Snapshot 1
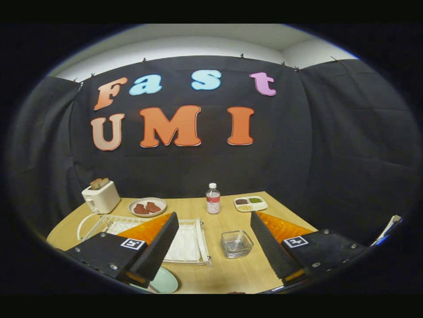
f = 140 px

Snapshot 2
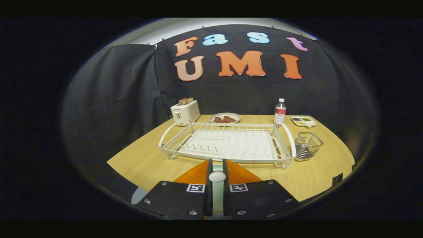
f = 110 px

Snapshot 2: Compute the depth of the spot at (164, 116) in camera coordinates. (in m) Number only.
1.082
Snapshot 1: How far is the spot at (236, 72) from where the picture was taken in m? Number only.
0.772
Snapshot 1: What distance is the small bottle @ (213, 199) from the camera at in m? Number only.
0.610
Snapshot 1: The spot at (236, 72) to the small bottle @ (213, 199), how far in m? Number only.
0.875
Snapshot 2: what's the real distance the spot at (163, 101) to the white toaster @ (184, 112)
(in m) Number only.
0.566
